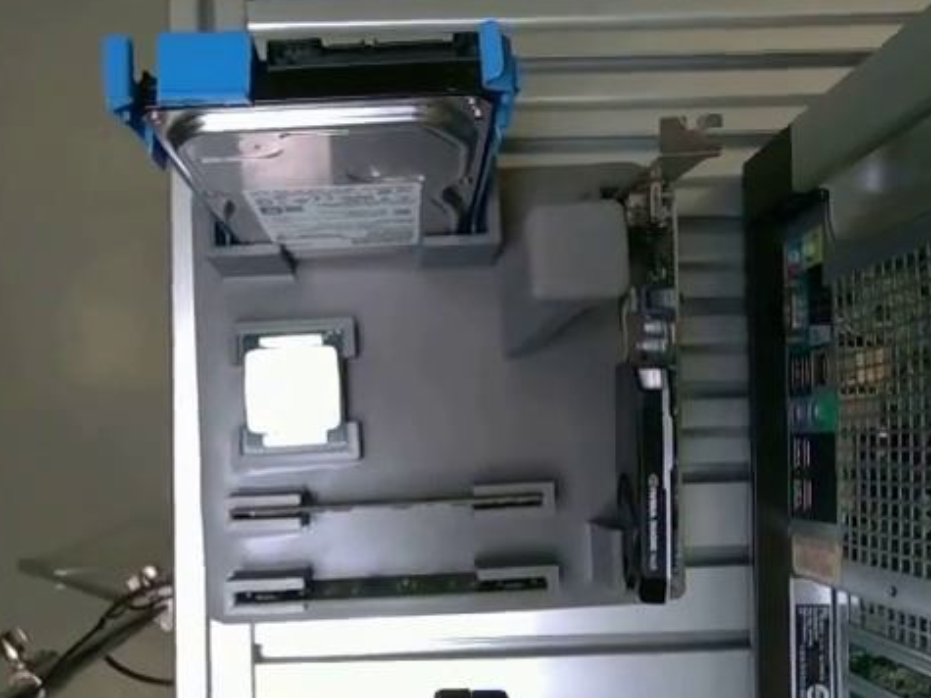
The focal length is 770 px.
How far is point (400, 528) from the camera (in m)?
0.355
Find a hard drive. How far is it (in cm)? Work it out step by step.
Position in the image: (314, 146)
Endpoints: (152, 146), (501, 135)
Apparent size = sqrt((501 - 152)^2 + (146 - 135)^2) = 349 px
True size: about 10.8 cm
Distance = focal length * true size / apparent size = 770 * 10.8 / 349 = 23.8 cm
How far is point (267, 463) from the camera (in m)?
0.349
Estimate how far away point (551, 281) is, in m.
0.224
